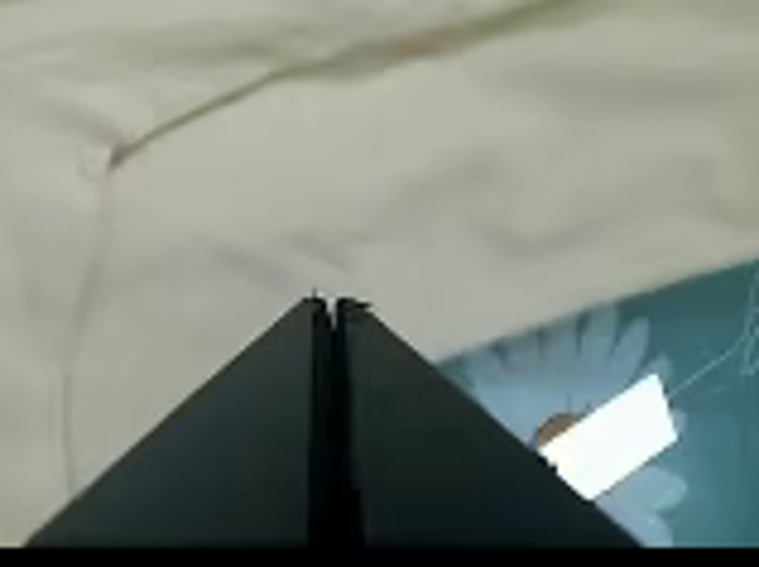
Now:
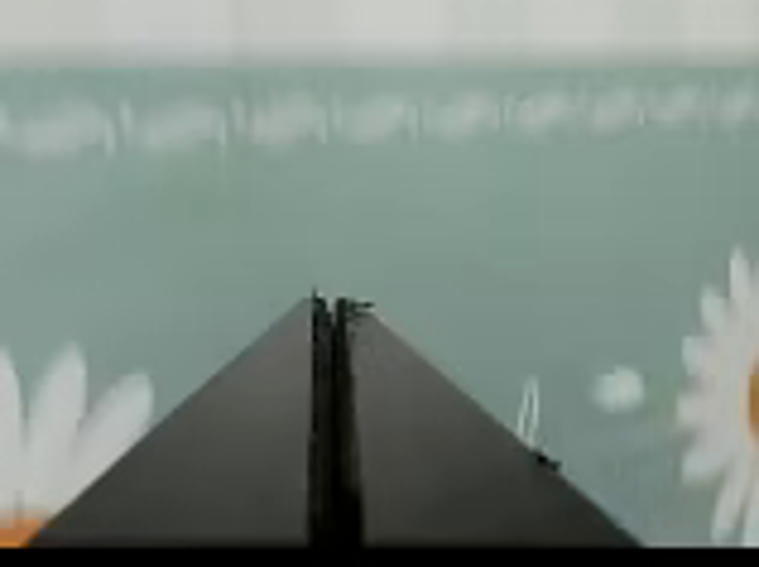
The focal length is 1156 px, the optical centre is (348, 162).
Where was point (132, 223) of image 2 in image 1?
out of view
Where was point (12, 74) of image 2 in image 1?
out of view
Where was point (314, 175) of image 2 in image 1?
out of view
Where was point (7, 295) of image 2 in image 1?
out of view
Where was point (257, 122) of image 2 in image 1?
out of view
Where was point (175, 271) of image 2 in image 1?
out of view
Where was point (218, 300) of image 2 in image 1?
out of view
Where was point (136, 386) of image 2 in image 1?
out of view
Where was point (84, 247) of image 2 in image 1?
out of view
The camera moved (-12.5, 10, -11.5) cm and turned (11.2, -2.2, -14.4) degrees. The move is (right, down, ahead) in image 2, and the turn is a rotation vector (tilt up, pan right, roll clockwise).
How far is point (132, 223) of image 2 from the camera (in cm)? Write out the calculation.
Match in image 1: out of view, so can't triangulate
Depth ≈ 32.2 cm
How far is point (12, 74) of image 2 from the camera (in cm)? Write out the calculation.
Match in image 1: out of view, so can't triangulate
Depth ≈ 30.4 cm
